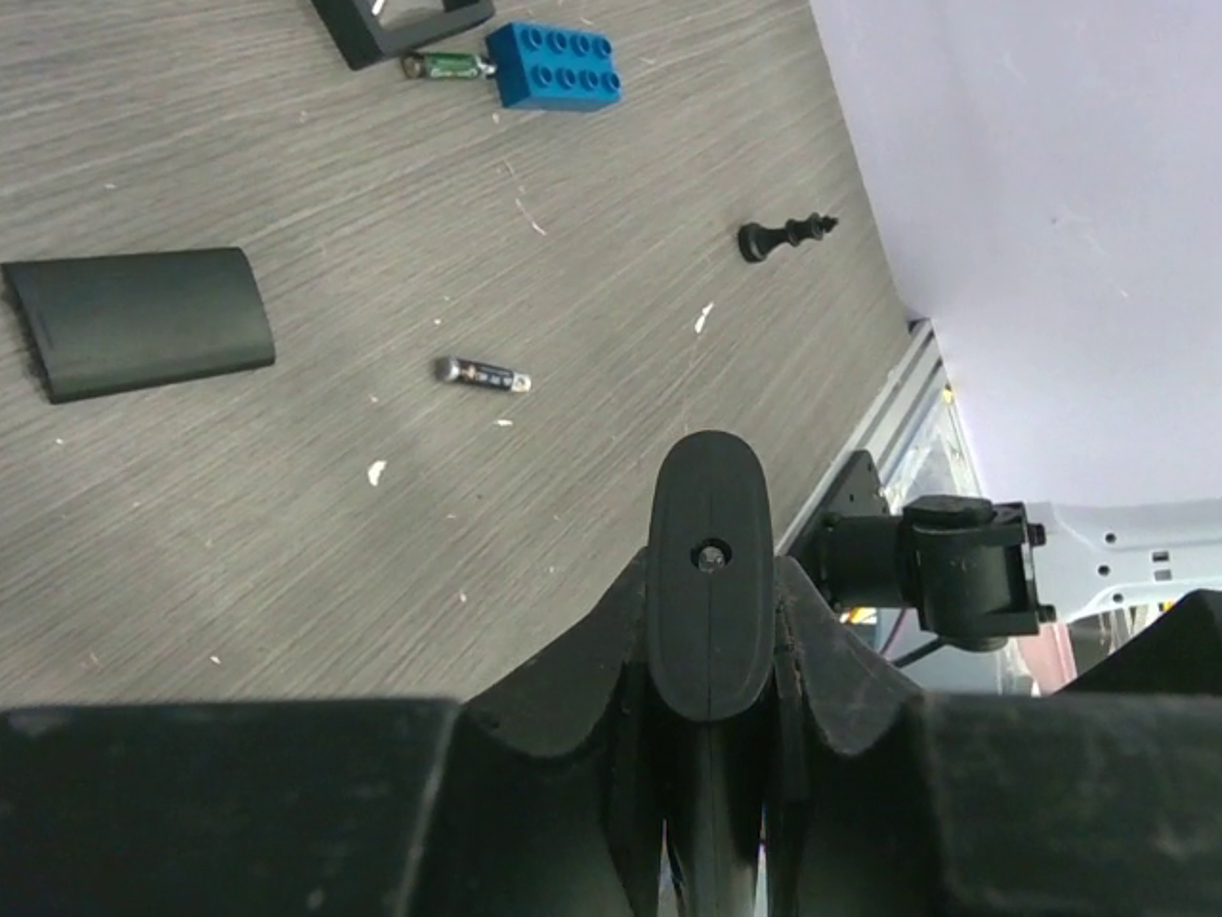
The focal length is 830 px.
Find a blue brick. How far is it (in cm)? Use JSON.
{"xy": [556, 65], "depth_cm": 37.5}
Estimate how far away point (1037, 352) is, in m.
0.73
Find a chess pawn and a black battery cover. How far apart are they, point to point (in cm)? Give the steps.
Chess pawn: pixel (785, 235), depth ≈ 51.4 cm
Black battery cover: pixel (140, 321), depth ≈ 24.3 cm
Gap across the image ≈ 23.3 cm
Depth gap = 51.4 - 24.3 = 27.1 cm
Distance = sqrt(gap across the image^2 + depth gap^2) = sqrt(23.3^2 + 27.1^2) = 35.7 cm
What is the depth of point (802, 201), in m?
0.60
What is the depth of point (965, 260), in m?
0.72
